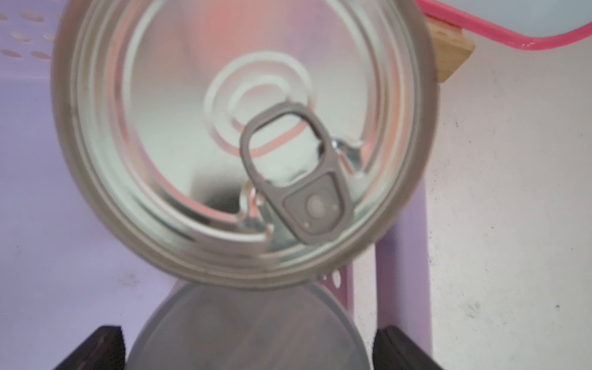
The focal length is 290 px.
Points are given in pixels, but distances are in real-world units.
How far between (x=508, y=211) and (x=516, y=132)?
5.1cm

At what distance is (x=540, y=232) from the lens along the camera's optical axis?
0.722 ft

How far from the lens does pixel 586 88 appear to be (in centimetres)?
23.6

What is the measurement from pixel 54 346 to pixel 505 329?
27.5 centimetres

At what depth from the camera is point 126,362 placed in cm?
8.1

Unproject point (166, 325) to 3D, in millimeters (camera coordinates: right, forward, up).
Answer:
(-39, 81, -39)

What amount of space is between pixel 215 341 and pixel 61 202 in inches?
5.21

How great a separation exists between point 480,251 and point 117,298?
0.228 m

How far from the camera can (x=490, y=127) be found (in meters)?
0.216

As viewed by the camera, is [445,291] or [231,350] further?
[445,291]

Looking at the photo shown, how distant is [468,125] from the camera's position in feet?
0.697

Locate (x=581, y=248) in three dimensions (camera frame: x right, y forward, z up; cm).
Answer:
(18.9, 22.7, -4.0)

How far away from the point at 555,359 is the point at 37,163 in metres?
0.344

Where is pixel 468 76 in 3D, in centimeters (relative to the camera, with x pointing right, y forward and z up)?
(11.5, 21.5, 6.9)

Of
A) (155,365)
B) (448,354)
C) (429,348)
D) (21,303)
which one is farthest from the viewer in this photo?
(448,354)

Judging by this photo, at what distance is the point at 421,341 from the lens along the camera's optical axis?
0.333 ft

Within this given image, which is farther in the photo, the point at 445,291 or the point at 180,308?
the point at 445,291

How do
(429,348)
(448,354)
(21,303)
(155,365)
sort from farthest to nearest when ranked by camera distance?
(448,354) → (21,303) → (429,348) → (155,365)

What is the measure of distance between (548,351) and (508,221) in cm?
8.2

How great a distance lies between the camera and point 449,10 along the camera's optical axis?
14.3 centimetres

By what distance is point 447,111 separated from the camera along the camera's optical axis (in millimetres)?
209

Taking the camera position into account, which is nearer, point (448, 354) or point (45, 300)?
point (45, 300)

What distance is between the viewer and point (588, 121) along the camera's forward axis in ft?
0.770
